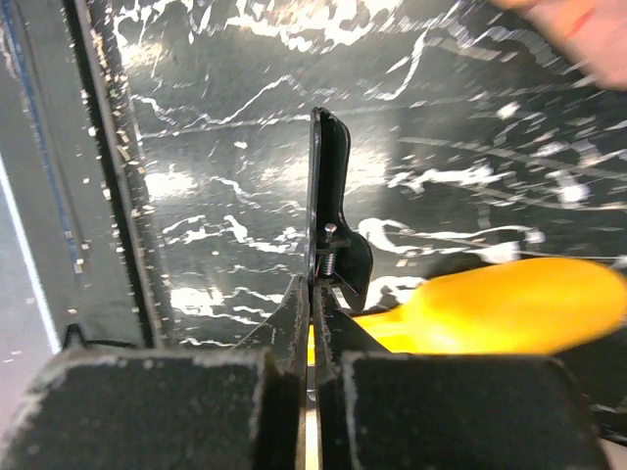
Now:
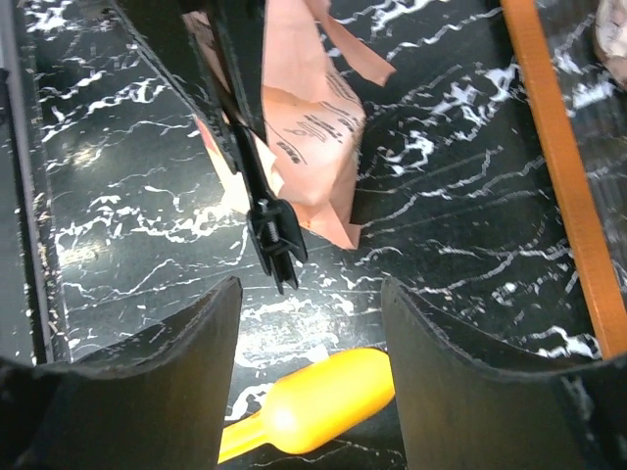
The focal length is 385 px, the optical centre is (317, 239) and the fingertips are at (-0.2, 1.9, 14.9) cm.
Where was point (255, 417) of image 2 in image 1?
[390, 314]
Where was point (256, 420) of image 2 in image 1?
[390, 317]
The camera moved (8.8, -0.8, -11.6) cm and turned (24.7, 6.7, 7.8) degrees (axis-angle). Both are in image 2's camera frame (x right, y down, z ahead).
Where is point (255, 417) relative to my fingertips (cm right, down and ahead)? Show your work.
Same point in image 1: (390, 314)
Lens distortion: small
Without the rotation = (390, 314) rotated by (-24.7, -6.7, -7.8) degrees = (377, 501)
Parallax in x = 377 - 255 = 122 px
Pixels from centre = 377 - 317 = 60 px
Depth = (focal length * move right - pixels from centre * move ahead) / parallax = (385 * 8.8 - 60 * (-11.6)) / 122 = (3388 - (-696)) / 122 = 4084 / 122 = 33.5 cm
Right of the camera ≈ -5.5 cm
Down from the camera ≈ 15.7 cm
From the fingertips = (right, down, depth) - fingertips = (-5.5, 15.7, 33.5) - (-0.2, 1.9, 14.9) = (-5.3, 13.8, 18.6) cm
Between the fingers? no
